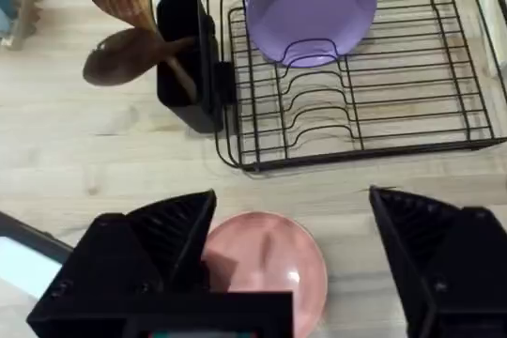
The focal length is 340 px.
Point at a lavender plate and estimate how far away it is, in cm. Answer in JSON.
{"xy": [305, 32], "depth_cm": 49.3}
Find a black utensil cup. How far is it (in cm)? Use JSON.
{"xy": [184, 22], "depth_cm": 46.0}
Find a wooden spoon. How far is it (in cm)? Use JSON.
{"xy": [130, 52], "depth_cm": 29.6}
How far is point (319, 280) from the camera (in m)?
0.434
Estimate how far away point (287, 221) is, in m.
0.449
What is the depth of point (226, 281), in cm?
44.7
